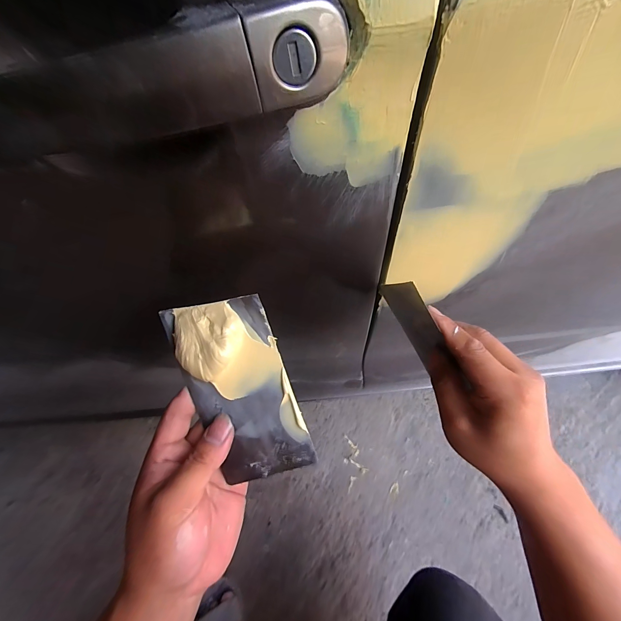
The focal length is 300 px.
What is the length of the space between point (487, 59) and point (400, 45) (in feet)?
0.14

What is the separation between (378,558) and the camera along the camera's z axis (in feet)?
2.12

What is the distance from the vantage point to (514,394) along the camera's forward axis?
192mm

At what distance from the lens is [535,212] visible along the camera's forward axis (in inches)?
8.45

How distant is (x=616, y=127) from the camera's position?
17.2 centimetres

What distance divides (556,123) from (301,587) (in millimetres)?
848

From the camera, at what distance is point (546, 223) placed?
0.22 meters

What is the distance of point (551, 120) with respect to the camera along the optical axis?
16.5 centimetres

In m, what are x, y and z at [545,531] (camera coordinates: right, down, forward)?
(0.158, 0.149, 0.203)

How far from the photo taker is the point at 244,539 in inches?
27.16

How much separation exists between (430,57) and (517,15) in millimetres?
34

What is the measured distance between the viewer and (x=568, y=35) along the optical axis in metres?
0.13

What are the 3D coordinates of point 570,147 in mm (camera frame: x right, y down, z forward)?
(154, -97, 179)

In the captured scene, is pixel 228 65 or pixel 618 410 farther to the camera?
pixel 618 410

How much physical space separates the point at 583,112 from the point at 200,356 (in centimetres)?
26.3

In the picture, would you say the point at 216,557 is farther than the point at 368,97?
Yes

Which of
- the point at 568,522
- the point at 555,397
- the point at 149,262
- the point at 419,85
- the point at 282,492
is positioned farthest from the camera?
the point at 555,397

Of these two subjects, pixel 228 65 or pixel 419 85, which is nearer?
pixel 228 65

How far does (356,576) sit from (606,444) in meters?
0.70

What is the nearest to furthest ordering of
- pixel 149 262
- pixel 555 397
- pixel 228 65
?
pixel 228 65
pixel 149 262
pixel 555 397

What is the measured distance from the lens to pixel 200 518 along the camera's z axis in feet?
0.61

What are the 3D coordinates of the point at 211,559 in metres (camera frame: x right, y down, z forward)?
(-0.067, 0.167, 0.202)

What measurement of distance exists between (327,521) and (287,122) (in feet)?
2.63
